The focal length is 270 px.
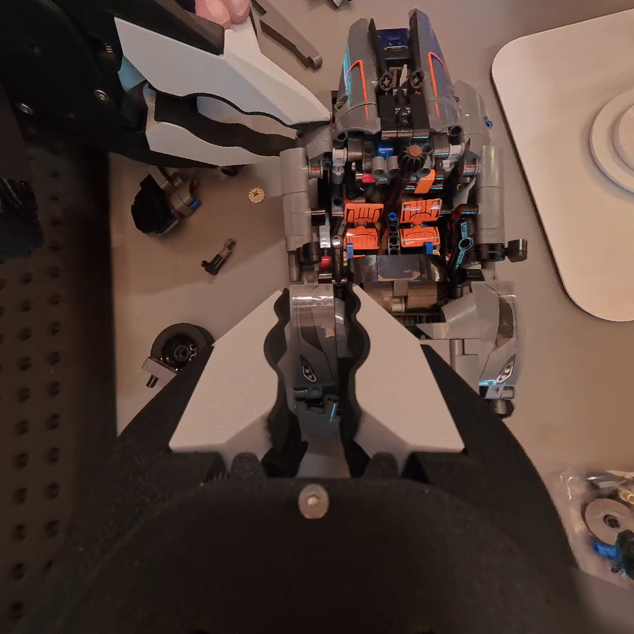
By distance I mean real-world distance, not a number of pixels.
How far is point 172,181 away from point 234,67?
0.120 meters

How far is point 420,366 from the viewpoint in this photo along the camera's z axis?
0.280 feet

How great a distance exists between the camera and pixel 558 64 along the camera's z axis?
0.658 ft

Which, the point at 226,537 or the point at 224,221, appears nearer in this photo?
the point at 226,537

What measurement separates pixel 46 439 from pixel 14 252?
0.464 ft

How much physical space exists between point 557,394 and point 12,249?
0.949 feet

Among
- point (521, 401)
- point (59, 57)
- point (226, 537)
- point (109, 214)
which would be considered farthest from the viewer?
point (109, 214)

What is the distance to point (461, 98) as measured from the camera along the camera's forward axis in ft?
0.499

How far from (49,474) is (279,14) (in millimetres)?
400

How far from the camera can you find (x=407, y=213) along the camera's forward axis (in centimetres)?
15.7

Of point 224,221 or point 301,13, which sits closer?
point 224,221

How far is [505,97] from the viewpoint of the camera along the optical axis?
20.1 cm

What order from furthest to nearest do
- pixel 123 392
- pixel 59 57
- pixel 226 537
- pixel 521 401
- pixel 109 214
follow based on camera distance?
pixel 109 214 > pixel 123 392 > pixel 521 401 > pixel 59 57 > pixel 226 537

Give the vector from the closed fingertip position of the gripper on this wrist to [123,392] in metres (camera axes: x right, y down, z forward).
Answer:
(-0.146, 0.071, 0.047)

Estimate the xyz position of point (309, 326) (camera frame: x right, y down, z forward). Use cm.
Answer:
(-0.4, 0.5, 14.2)

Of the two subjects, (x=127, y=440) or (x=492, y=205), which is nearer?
(x=127, y=440)

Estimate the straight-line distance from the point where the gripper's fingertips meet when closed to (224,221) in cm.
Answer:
11.5

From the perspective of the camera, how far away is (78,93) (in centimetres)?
12.8

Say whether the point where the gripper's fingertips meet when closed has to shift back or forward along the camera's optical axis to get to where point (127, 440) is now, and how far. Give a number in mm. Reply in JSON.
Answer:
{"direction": "back", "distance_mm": 89}

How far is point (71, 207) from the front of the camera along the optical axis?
20.9 centimetres

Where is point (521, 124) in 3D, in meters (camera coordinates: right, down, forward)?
(0.151, -0.142, 0.196)

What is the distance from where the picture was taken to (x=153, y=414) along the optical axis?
0.069 m

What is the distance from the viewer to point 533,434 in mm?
165

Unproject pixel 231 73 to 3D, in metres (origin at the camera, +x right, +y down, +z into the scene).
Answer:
(-0.040, -0.114, 0.124)

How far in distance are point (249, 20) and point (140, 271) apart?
0.579 feet

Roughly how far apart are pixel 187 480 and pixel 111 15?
16.7 cm

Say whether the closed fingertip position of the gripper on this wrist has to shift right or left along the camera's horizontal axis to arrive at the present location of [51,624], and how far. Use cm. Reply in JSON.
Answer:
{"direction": "left", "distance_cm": 3.9}
